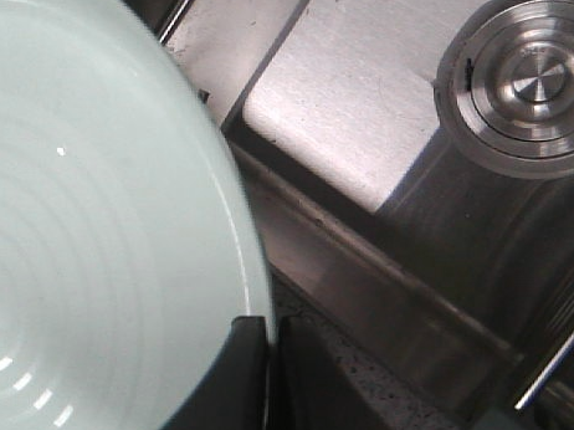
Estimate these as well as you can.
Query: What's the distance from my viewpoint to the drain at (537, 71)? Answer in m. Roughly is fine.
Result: It's roughly 0.44 m from the lens.
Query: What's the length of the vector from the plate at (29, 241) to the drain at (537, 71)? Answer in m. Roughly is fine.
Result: roughly 0.39 m
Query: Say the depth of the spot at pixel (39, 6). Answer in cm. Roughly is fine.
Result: The depth is 14 cm.
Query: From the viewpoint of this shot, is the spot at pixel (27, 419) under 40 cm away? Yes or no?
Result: yes
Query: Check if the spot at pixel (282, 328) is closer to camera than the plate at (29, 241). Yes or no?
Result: yes
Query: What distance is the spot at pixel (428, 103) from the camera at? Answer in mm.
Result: 458 mm, roughly.
